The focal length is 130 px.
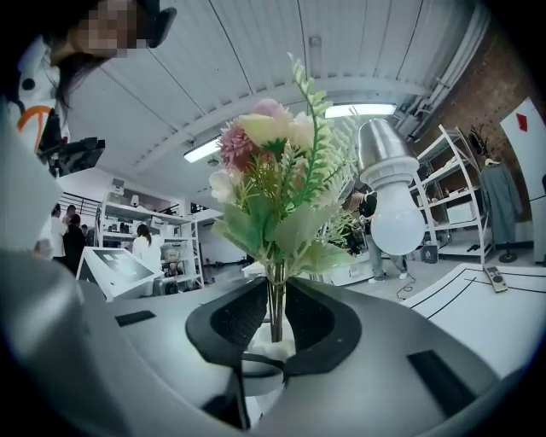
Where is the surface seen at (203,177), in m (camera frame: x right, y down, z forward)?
(-1.730, -0.884, 2.845)

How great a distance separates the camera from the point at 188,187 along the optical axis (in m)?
3.08

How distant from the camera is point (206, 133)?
1.68m

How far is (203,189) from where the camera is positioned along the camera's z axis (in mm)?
3399

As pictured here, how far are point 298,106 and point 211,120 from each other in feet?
4.05

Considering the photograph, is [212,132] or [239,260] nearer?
[212,132]

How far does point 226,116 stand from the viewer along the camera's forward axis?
1359mm

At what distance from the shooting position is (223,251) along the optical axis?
5480 mm

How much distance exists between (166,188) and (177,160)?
1.28 m

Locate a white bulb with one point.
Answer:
(392, 196)

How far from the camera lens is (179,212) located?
9.569 ft

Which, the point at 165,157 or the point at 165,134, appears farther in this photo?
the point at 165,157

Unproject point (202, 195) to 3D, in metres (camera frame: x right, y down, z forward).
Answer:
(-2.225, -0.543, 3.665)

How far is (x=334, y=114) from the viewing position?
135.2 cm

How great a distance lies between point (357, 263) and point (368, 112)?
7.660 ft

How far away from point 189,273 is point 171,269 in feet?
4.23

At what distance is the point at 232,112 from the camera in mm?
1341

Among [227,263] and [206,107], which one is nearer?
[206,107]
